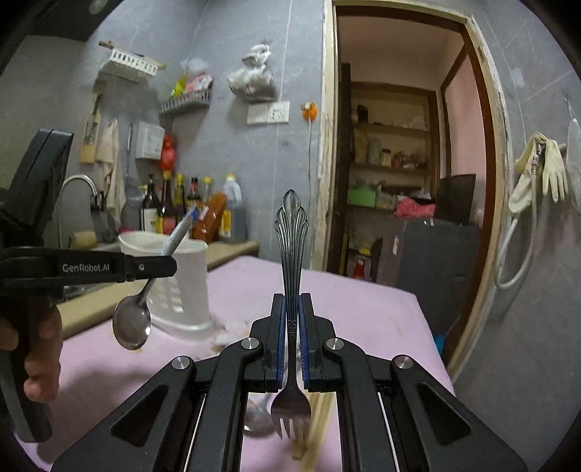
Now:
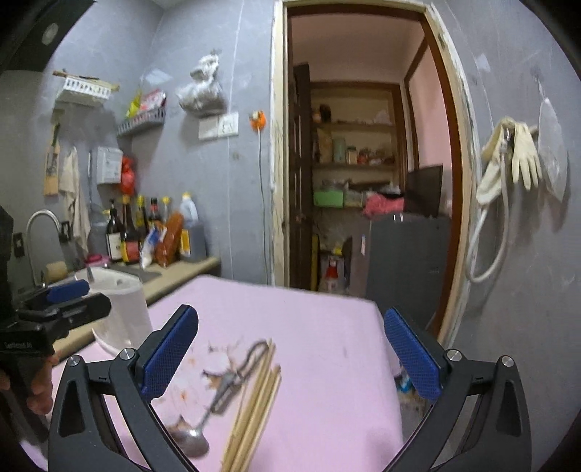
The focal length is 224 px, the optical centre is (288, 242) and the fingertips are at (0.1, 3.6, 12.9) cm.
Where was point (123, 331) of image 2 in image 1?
[174, 297]
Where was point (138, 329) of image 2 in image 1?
[195, 296]
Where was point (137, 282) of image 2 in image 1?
[202, 244]
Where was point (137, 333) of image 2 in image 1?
[192, 300]
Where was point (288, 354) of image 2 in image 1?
[348, 332]
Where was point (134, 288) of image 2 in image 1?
[201, 249]
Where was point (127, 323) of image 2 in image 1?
[182, 288]
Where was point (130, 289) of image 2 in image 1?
[196, 250]
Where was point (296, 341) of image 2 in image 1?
[353, 321]
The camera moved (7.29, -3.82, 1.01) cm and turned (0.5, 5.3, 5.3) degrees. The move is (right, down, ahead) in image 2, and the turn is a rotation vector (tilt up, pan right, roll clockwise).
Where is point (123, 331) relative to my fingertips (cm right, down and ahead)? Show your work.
In image 1: (174, 297)
Lens distortion: too large to triangulate
Estimated depth ~ 23.0 cm
Right of the camera ~ -23.0 cm
Down from the camera ~ 12.5 cm
Offset = (right, down, depth) - fingertips = (-23.0, 12.5, 23.0) - (0.1, 3.6, 12.9) = (-23.1, 8.9, 10.1) cm
If I closed now, would that point be between the fingertips? no
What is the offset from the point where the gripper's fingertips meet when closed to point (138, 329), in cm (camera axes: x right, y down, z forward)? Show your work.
In image 1: (195, 296)
Lens distortion: too large to triangulate
Estimated depth ~ 23.9 cm
Right of the camera ~ -20.6 cm
Down from the camera ~ 12.0 cm
Offset = (right, down, depth) - fingertips = (-20.6, 12.0, 23.9) - (0.1, 3.6, 12.9) = (-20.7, 8.4, 11.0) cm
If I closed now, would that point be between the fingertips? no
